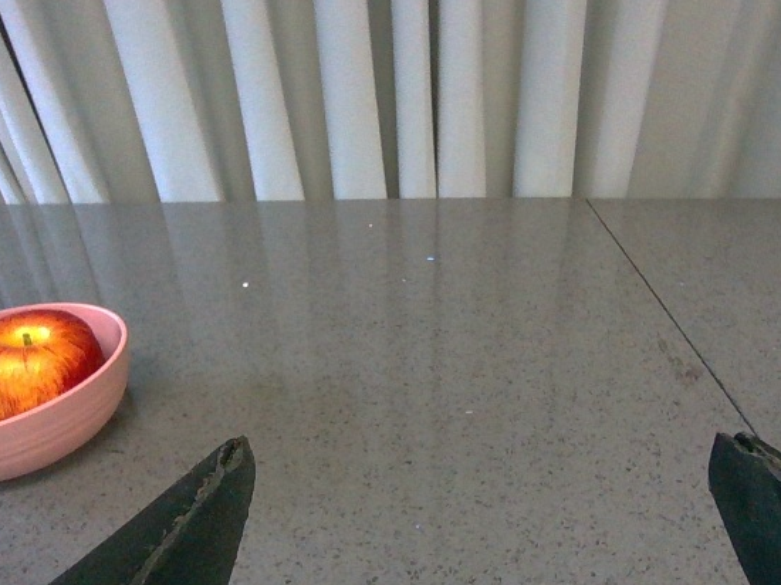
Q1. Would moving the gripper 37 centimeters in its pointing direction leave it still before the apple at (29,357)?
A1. no

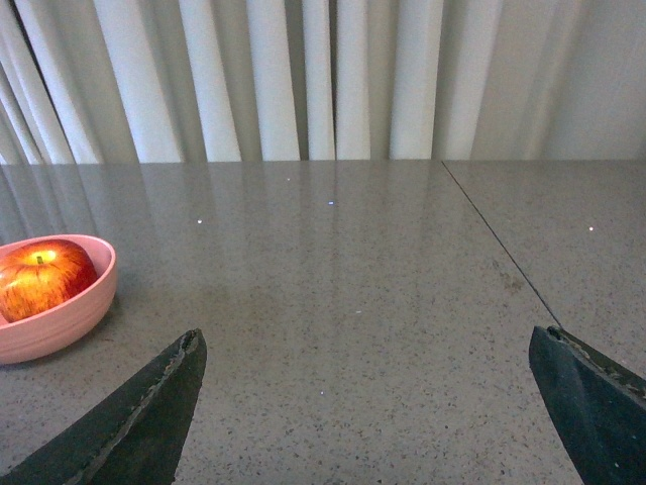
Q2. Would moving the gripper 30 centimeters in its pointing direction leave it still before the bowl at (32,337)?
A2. no

